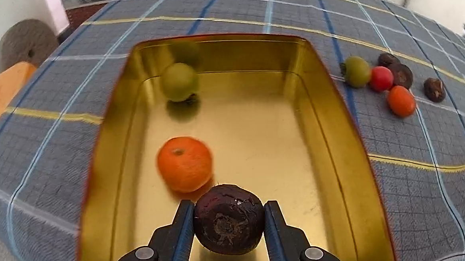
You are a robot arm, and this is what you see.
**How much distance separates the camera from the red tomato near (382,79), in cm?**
23.8 cm

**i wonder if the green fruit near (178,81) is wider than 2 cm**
yes

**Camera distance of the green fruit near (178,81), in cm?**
21.3 cm

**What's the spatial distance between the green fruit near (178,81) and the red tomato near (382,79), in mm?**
227 mm

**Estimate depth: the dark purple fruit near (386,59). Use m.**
0.269 m

